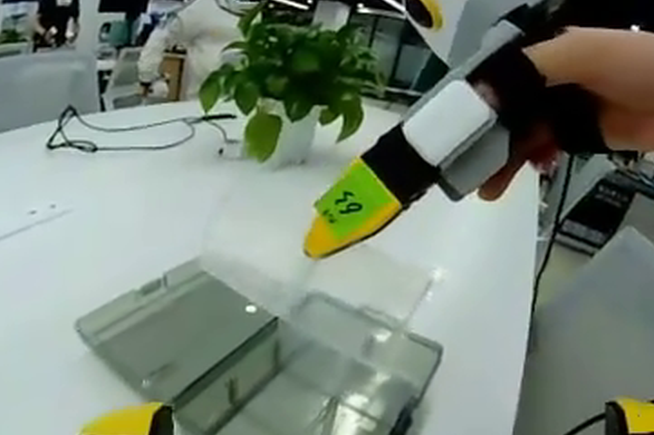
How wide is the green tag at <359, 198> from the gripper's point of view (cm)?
About 2.0 centimeters.
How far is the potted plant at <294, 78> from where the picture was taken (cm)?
About 61.2 centimeters.
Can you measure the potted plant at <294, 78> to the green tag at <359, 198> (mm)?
About 555 millimeters.
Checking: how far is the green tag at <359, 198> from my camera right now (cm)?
About 14.9 centimeters.
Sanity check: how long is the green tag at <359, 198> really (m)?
About 0.028 meters.
